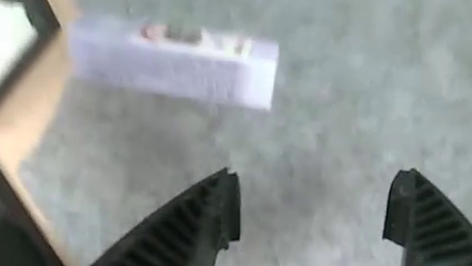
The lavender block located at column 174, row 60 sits 15.5 centimeters from the camera.
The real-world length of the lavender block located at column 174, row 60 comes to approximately 6.3 centimeters.
